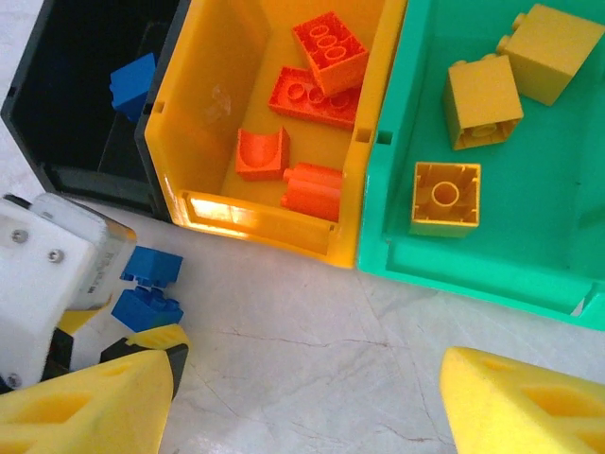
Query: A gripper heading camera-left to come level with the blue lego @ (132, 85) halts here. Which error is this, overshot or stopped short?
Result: stopped short
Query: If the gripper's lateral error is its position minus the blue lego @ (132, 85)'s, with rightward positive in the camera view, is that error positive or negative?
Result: positive
